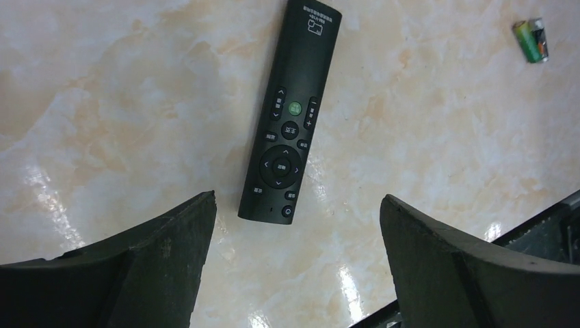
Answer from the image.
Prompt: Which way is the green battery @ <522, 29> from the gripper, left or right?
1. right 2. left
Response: 1

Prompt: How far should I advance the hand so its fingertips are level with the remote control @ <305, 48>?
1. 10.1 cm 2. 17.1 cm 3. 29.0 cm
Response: 1

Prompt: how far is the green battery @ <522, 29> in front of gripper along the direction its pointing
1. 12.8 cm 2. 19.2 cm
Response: 2

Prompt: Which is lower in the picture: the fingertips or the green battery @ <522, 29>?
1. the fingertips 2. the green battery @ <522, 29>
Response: 1

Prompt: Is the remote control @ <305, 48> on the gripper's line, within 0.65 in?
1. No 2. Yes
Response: 1

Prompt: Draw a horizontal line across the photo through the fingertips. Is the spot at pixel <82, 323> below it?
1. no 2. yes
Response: 2

